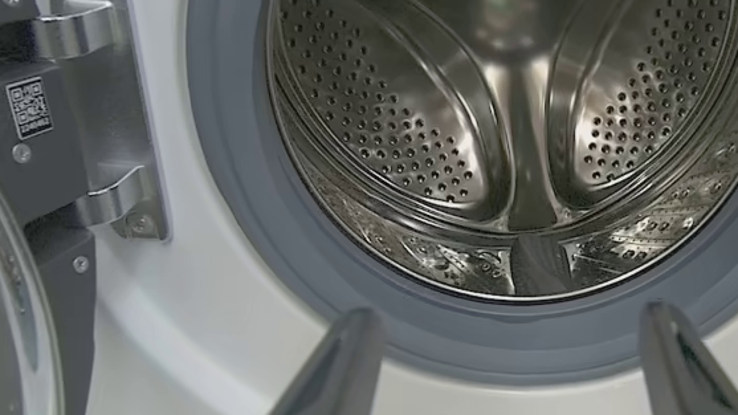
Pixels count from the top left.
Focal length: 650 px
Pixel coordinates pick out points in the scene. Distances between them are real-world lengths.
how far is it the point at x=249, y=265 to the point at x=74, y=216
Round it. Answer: roughly 3in
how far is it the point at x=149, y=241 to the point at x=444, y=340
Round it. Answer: roughly 6in
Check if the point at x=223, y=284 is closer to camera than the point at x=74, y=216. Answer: No.
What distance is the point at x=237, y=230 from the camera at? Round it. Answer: The depth is 13in.
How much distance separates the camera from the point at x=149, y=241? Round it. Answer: Approximately 14in.
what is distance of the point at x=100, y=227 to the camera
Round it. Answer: I'd say 13in.
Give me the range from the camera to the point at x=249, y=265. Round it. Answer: Somewhere near 14in.
